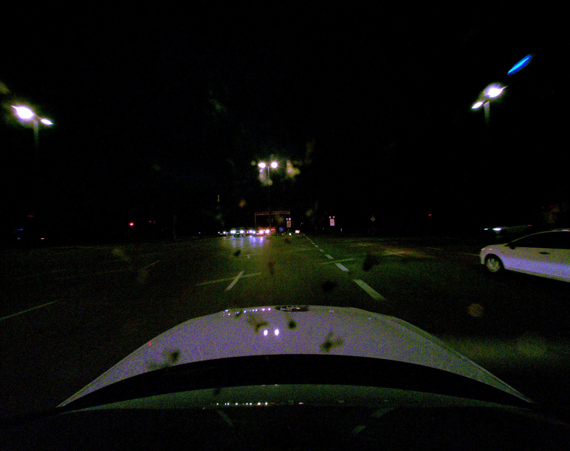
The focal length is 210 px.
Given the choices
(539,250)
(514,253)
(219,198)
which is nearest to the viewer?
(539,250)

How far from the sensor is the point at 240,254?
12.6m

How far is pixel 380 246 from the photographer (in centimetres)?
1581

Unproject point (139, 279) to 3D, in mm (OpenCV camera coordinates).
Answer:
(-4556, 1653, 6521)

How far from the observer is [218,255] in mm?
11892

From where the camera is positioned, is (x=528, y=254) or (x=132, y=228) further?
(x=132, y=228)

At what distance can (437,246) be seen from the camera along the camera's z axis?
14776mm

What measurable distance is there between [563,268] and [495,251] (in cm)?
164

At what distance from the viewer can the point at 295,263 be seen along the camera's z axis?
897 cm

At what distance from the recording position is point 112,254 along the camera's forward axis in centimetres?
1348

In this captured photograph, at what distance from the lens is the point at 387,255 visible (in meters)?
11.1

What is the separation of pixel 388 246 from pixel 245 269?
11.7 metres

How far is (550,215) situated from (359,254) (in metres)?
44.0

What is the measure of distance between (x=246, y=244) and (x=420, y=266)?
15365mm

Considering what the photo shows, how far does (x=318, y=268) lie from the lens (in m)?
7.89

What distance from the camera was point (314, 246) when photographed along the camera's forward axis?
16.8m

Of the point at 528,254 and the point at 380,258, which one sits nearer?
the point at 528,254

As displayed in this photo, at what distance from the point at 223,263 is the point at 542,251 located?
998 centimetres

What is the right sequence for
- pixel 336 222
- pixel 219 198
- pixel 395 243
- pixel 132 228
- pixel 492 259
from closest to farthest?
pixel 492 259
pixel 395 243
pixel 219 198
pixel 132 228
pixel 336 222

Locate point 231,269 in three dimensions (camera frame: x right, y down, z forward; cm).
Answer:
(-212, 167, 792)

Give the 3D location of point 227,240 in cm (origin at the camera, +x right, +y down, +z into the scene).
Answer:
(-758, 202, 2625)

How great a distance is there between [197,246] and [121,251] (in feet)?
17.1

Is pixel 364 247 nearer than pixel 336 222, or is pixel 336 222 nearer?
pixel 364 247
